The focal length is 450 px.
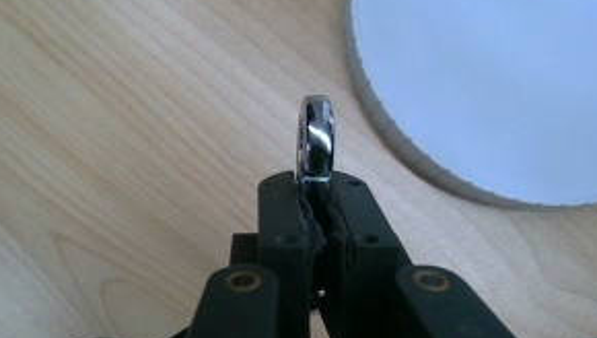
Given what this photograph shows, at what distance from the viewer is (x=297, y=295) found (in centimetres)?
7.7

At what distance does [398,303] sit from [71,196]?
0.16 metres

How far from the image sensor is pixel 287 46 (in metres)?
0.21

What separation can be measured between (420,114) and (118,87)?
133 millimetres

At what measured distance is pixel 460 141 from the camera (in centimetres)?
19.2

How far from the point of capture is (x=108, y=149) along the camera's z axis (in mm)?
192

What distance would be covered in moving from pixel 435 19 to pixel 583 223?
0.366ft

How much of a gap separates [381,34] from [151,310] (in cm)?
15.3

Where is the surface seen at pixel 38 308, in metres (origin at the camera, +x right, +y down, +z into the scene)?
(-0.108, 0.058, 0.177)

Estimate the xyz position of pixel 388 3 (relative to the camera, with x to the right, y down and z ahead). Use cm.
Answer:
(3.9, -7.3, 20.3)

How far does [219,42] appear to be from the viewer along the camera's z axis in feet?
0.68

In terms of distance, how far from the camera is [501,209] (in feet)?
0.66

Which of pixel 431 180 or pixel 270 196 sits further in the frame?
pixel 431 180

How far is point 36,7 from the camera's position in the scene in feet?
0.66

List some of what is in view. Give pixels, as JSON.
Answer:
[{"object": "glossy metal ring", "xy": [313, 139]}]

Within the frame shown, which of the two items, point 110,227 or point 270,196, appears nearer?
point 270,196

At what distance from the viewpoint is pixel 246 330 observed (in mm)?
60
